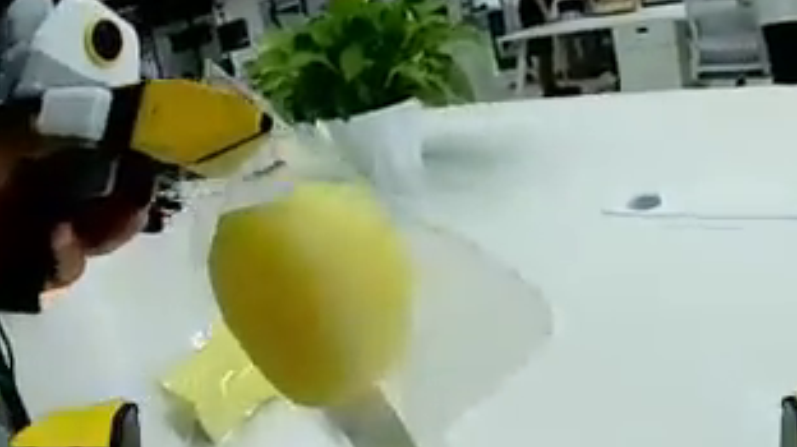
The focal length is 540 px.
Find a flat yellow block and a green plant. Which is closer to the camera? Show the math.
Flat yellow block: at (220, 392), depth ≈ 34.7 cm
Green plant: at (366, 54), depth ≈ 77.6 cm
Compare the depths: 34.7 < 77.6
Answer: flat yellow block
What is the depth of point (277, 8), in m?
5.49
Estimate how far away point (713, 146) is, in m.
0.71
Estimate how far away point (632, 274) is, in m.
0.46
